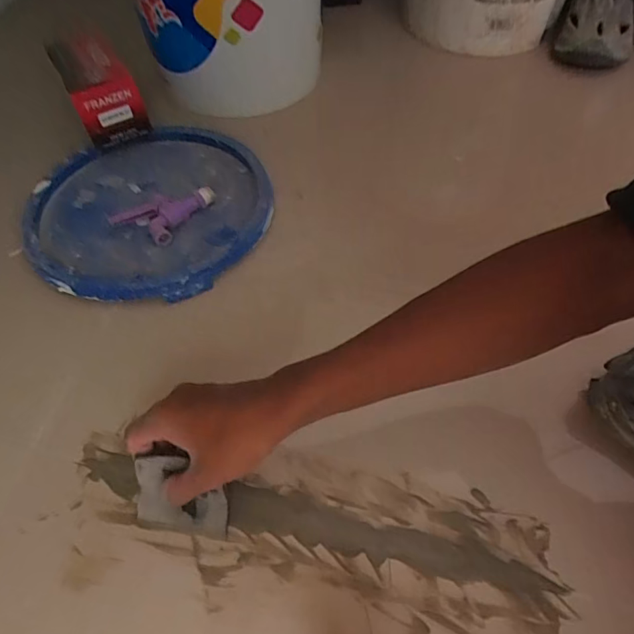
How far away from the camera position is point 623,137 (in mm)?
1260

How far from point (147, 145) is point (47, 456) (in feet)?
1.327

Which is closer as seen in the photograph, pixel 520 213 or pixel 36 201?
pixel 36 201

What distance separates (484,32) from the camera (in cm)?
78.6

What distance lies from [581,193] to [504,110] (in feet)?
1.756

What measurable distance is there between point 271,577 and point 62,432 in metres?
0.235

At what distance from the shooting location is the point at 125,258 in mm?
554

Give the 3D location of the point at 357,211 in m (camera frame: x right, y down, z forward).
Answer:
(0.123, -0.323, 1.478)

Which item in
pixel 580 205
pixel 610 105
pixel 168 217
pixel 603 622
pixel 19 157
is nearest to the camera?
pixel 603 622

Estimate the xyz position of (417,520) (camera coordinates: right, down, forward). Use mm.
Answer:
(83, 168, 399)

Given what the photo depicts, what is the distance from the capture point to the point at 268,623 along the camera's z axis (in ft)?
1.184

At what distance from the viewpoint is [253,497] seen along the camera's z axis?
41.0 centimetres

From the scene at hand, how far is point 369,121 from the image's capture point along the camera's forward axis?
1.083m

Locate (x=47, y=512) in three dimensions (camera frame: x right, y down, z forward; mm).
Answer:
(-226, 164, 406)

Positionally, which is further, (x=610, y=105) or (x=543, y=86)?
(x=610, y=105)

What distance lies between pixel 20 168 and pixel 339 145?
2.281 feet

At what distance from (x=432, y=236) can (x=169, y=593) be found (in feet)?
4.506

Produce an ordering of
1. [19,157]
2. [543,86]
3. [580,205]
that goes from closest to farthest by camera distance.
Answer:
[19,157] → [543,86] → [580,205]

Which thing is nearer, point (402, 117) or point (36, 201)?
point (36, 201)

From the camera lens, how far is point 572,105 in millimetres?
1123

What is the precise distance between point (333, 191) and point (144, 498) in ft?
3.741

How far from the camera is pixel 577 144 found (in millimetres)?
1255

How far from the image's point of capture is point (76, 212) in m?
0.596
